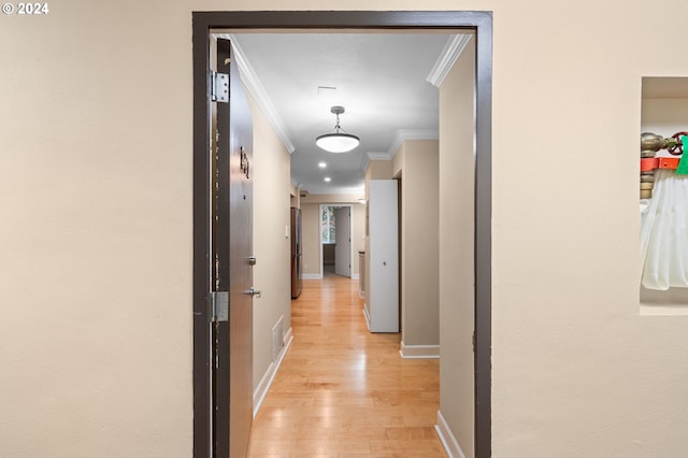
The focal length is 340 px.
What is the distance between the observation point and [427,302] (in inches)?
152

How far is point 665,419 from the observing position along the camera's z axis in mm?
1158

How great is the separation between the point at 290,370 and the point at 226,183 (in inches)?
104

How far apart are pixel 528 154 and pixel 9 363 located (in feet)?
6.23

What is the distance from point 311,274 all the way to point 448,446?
826 cm

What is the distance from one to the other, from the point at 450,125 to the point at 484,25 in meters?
1.04

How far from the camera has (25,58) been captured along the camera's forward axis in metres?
1.12

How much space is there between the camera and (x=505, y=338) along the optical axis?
115cm

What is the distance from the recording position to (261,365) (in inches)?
109

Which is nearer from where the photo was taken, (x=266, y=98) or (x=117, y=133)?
(x=117, y=133)

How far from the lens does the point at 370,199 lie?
4625 mm

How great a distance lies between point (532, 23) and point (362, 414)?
8.36ft

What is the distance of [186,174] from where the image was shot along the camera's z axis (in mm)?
1135

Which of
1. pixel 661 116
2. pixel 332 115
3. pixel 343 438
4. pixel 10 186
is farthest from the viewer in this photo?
pixel 332 115

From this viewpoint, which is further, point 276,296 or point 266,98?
point 276,296

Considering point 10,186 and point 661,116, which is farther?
point 661,116

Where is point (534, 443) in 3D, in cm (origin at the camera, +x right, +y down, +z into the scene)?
(65, 74, 115)

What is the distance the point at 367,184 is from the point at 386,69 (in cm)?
316

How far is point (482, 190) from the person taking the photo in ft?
3.73

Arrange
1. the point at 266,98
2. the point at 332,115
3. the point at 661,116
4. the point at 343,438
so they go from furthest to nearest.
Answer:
the point at 332,115 → the point at 266,98 → the point at 343,438 → the point at 661,116

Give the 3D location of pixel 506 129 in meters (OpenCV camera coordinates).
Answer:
(0.55, -0.34, 1.14)

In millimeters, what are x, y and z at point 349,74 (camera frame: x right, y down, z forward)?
(42, -1107, 2406)

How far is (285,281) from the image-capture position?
3.99m
